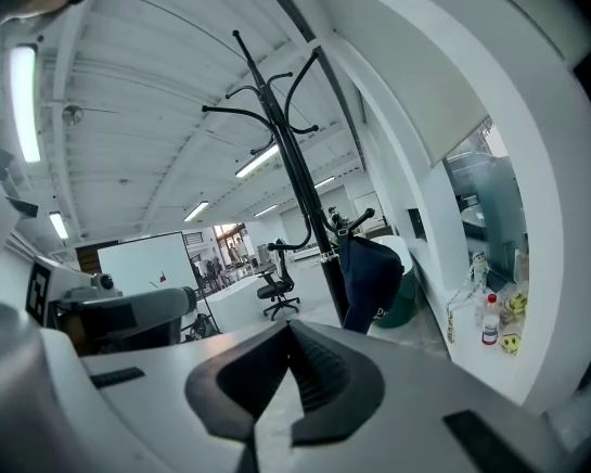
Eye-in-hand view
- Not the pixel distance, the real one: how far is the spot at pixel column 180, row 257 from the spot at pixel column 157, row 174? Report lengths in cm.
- Around 168.1 centimeters
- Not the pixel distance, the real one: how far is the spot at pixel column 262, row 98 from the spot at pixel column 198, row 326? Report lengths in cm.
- Around 302.9 centimeters
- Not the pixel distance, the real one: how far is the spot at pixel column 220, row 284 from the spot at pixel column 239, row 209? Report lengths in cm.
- Around 210.0 centimeters
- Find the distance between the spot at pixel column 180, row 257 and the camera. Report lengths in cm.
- Around 205.7 centimeters
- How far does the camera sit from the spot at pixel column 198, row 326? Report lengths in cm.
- Around 223.9 centimeters
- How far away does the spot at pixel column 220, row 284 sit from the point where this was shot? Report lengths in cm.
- Around 404.2 centimeters
